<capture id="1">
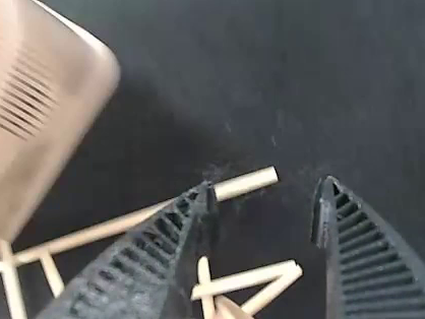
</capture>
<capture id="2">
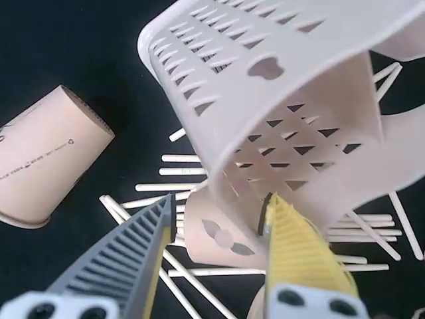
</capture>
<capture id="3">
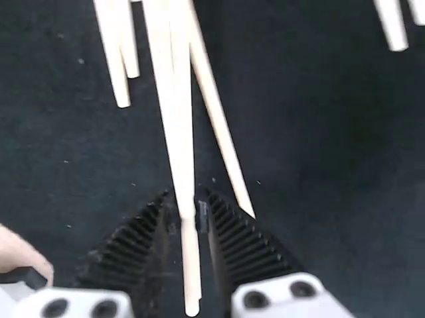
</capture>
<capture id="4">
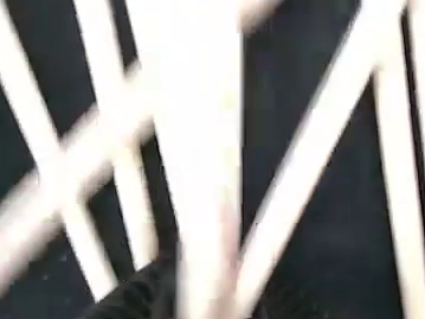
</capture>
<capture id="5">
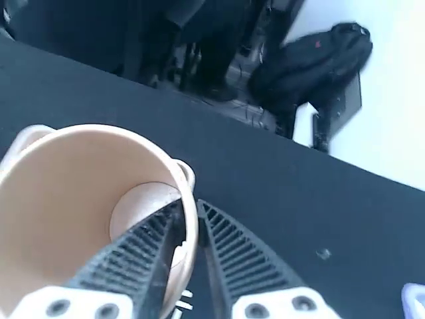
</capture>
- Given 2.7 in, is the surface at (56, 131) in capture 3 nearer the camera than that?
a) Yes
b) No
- b) No
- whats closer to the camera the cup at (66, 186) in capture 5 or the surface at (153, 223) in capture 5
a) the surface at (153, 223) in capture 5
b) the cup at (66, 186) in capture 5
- a) the surface at (153, 223) in capture 5
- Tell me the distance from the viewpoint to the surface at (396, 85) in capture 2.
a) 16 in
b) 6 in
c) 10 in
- c) 10 in
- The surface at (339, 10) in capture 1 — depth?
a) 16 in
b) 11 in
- b) 11 in
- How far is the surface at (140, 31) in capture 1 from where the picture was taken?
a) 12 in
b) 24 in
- a) 12 in
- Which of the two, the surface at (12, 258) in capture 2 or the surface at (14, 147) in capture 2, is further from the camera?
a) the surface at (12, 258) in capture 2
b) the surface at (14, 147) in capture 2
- a) the surface at (12, 258) in capture 2
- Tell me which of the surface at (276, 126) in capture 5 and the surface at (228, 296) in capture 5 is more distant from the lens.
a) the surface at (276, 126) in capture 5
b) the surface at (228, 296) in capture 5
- a) the surface at (276, 126) in capture 5
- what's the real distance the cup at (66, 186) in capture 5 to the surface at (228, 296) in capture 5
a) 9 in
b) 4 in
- b) 4 in
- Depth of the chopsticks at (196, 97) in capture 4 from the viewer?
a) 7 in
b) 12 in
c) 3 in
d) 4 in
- d) 4 in
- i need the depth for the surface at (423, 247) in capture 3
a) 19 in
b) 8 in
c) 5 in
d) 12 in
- b) 8 in
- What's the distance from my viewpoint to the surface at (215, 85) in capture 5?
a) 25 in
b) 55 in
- b) 55 in
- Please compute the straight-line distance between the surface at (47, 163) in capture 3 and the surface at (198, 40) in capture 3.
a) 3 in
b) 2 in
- a) 3 in
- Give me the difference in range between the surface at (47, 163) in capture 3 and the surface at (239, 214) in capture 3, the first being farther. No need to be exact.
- 1 in
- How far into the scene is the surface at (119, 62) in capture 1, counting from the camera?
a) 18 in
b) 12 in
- b) 12 in
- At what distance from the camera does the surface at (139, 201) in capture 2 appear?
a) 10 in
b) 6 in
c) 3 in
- a) 10 in
